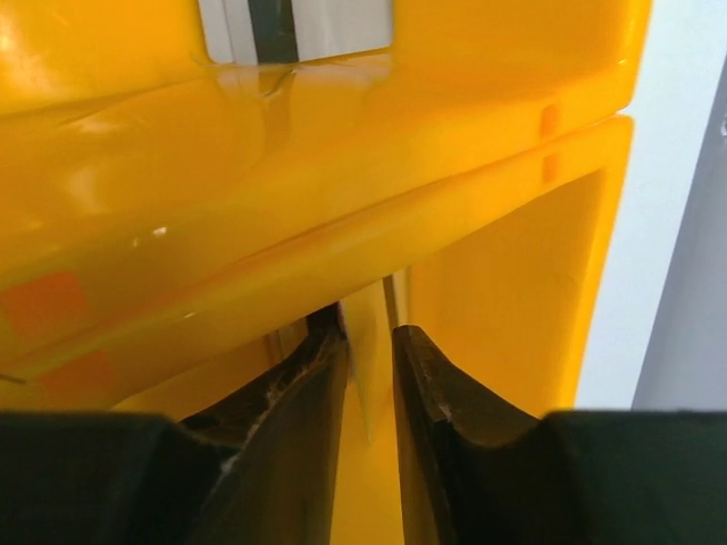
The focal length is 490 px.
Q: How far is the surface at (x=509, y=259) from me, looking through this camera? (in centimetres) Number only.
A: 14.5
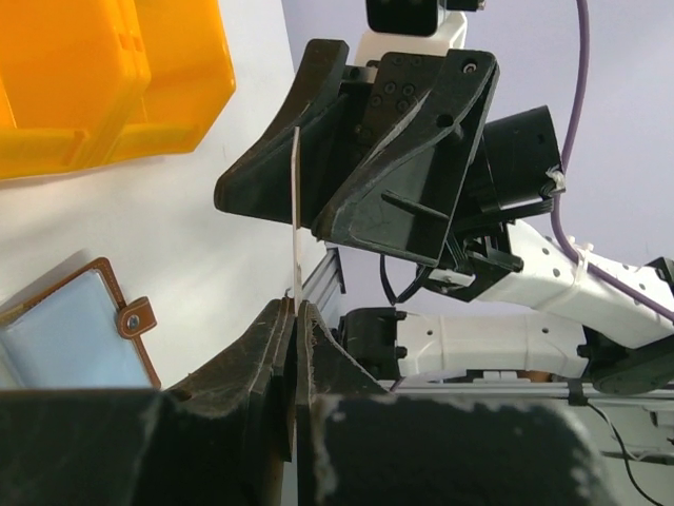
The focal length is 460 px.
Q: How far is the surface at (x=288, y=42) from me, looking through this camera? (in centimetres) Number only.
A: 71.2
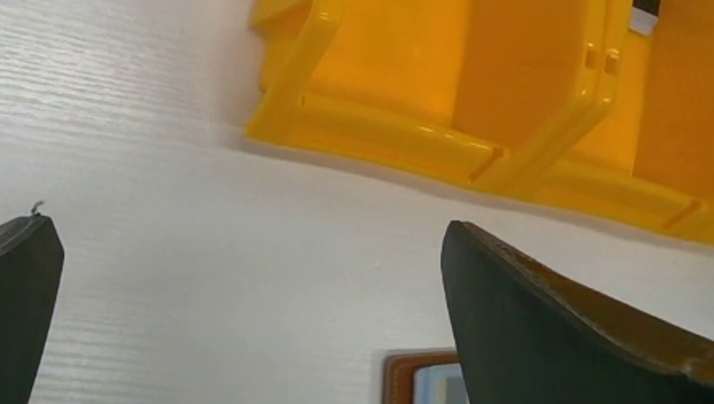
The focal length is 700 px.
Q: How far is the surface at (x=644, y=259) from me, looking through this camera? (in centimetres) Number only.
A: 41.2
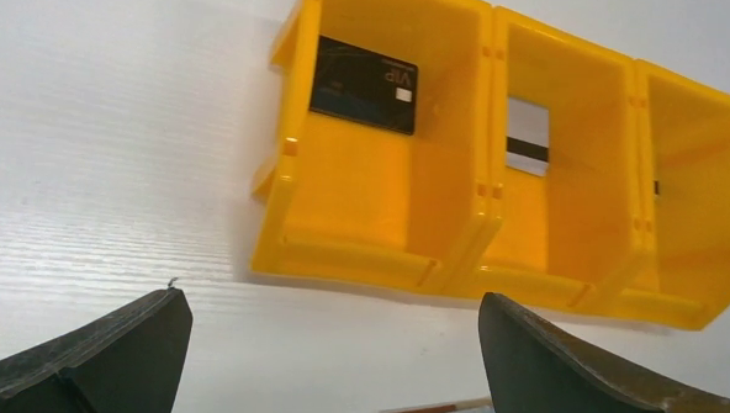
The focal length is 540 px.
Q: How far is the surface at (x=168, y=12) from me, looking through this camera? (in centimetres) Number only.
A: 33.6
